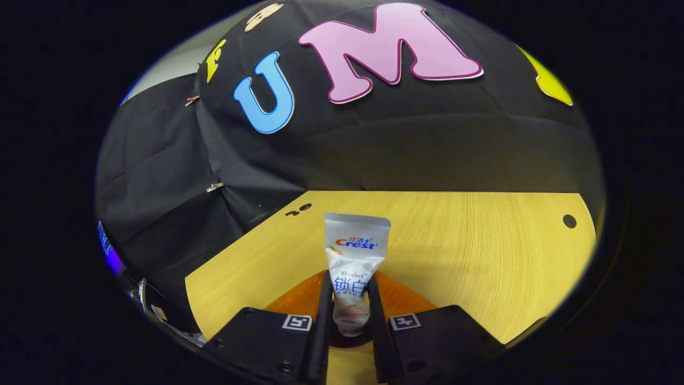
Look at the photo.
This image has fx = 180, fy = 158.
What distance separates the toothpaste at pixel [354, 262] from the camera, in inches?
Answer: 4.9 inches
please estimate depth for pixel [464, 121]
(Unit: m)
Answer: 0.254 meters
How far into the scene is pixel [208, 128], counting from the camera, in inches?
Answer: 26.1 inches
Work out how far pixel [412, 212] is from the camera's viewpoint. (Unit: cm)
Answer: 39.7 centimeters
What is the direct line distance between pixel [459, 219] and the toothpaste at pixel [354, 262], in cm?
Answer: 30.2 centimeters
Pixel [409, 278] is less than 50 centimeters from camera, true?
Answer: yes
